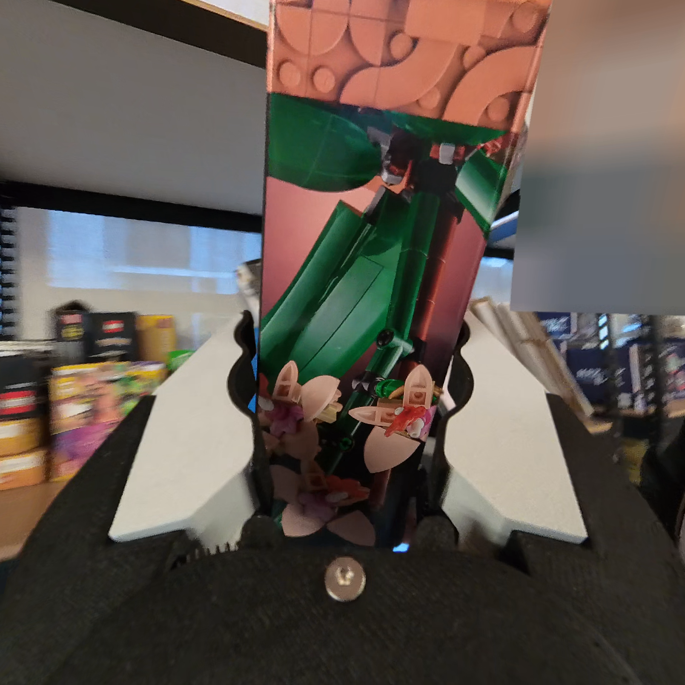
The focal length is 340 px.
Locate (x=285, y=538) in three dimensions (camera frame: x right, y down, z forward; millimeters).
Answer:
(-23, 79, 140)

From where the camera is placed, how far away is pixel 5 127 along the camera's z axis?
0.61 m

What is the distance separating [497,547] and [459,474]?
0.01 metres

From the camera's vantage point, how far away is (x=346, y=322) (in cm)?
10.3

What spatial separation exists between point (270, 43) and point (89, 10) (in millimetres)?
510

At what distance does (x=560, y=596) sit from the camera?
50 millimetres

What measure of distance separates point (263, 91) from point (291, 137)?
0.57m

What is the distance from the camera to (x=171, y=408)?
0.09 meters

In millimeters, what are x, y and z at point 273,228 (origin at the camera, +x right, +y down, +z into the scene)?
(-18, -31, 93)

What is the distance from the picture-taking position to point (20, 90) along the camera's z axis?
20.64 inches

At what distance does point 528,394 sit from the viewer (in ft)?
0.28

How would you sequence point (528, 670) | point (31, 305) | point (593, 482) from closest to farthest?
point (528, 670), point (593, 482), point (31, 305)

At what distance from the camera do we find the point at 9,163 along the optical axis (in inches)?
28.96

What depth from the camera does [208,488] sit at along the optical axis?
0.222ft

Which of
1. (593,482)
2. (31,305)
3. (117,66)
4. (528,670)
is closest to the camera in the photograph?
(528,670)

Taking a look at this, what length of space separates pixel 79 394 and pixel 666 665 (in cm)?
66.7

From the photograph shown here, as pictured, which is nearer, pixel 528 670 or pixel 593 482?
pixel 528 670

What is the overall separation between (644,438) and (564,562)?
101.6cm

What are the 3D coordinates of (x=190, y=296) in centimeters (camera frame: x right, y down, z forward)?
(-42.2, -12.8, 97.7)

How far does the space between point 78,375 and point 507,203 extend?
1049 mm

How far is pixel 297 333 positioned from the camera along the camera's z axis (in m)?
0.11

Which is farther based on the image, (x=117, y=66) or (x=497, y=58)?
(x=117, y=66)
